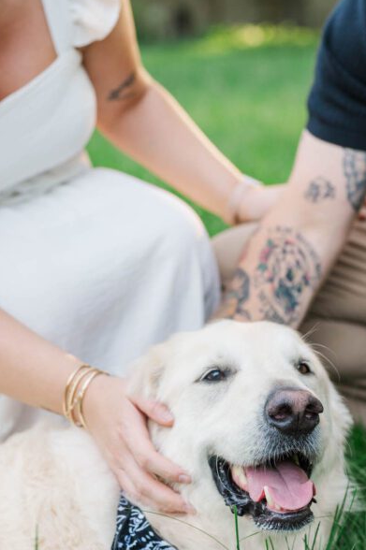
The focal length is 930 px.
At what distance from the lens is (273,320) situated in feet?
9.19

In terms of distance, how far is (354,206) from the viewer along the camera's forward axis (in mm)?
2839

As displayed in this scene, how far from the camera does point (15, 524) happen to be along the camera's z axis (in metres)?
2.12

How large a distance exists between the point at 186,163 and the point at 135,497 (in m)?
1.46

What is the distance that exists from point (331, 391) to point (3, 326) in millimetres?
860

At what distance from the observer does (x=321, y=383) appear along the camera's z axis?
2.33m

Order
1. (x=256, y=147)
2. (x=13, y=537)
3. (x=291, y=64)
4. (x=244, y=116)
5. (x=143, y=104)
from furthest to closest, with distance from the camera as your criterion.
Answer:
(x=291, y=64) > (x=244, y=116) > (x=256, y=147) > (x=143, y=104) > (x=13, y=537)

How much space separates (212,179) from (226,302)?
53cm

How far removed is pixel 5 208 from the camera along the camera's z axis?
2.89m

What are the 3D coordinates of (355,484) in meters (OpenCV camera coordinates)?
(0.45, 0.55, 2.42)

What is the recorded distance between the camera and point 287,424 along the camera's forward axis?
2036 millimetres

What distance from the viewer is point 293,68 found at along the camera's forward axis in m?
10.7

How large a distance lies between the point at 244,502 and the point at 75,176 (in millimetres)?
1417

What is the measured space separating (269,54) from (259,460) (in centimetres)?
1076

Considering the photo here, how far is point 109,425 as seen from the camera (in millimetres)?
2171

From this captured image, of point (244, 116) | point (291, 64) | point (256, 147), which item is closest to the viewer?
point (256, 147)

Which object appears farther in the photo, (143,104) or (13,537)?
(143,104)

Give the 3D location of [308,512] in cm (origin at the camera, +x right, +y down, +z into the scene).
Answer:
(28, 52, 204)

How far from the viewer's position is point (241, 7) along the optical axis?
18.7m

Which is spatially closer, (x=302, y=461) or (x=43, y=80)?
(x=302, y=461)

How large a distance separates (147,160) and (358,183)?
86 cm

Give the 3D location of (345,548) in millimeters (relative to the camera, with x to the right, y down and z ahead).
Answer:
(416, 699, 2357)

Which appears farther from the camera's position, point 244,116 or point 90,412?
point 244,116
